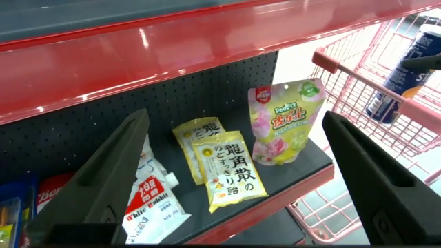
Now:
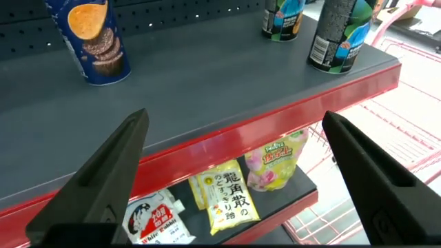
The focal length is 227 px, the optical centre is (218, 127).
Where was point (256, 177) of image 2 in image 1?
[263, 147]
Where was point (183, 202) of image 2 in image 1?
[177, 176]
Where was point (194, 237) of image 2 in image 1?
[189, 215]
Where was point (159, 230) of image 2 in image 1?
[147, 205]
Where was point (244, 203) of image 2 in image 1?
[249, 177]
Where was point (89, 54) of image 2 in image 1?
out of view
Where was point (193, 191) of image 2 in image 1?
[189, 165]
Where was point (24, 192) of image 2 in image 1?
out of view
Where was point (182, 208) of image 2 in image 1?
[176, 182]
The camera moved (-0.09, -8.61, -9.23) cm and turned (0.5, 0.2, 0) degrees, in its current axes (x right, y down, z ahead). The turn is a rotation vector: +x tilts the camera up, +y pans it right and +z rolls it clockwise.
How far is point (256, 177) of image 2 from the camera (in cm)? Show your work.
Same point in image 1: (263, 147)
Lens distortion: small
Without the rotation = (263, 147) rotated by (-0.5, -0.2, 0) degrees = (262, 149)
Shift in y = 149 - 177 = -28 px
Pixels from centre = 149 - 127 = 22 px
Depth = (focal length * move down - pixels from centre * move ahead) / shift = (227 * (-8.61) - 22 * (-9.23)) / (-28) = (-1954.47 - (-203.06)) / (-28) = -1751.41 / (-28) = 62.6 cm
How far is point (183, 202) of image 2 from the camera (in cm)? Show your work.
Same point in image 1: (177, 176)
Lens distortion: small
Without the rotation = (177, 176) rotated by (-0.5, -0.2, 0) degrees = (176, 178)
Shift in y = 178 - 202 = -24 px
Pixels from centre = 178 - 127 = 51 px
Depth = (focal length * move down - pixels from centre * move ahead) / shift = (227 * (-8.61) - 51 * (-9.23)) / (-24) = (-1954.47 - (-470.73)) / (-24) = -1483.74 / (-24) = 61.8 cm
